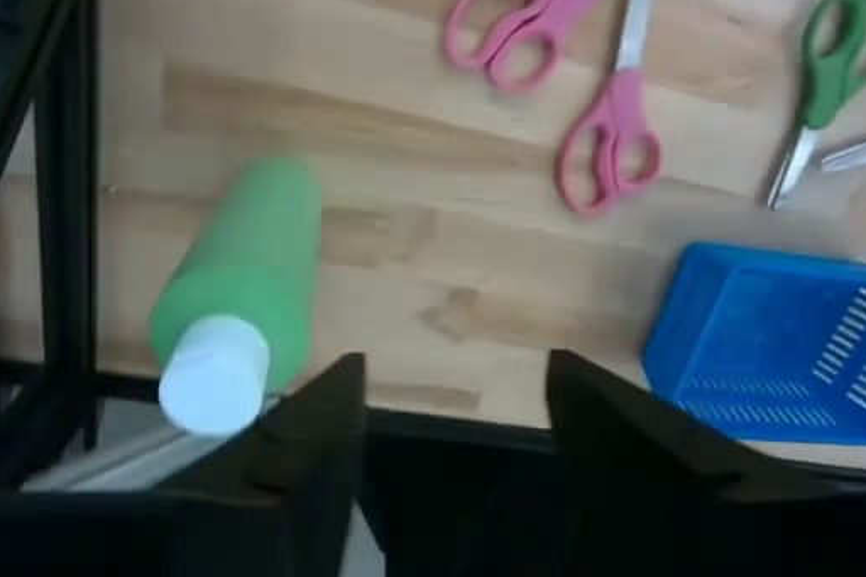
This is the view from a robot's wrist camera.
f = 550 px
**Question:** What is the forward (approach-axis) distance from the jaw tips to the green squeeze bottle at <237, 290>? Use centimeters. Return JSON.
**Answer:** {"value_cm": 5.8}

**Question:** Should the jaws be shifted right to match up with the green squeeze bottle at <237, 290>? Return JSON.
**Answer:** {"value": false}

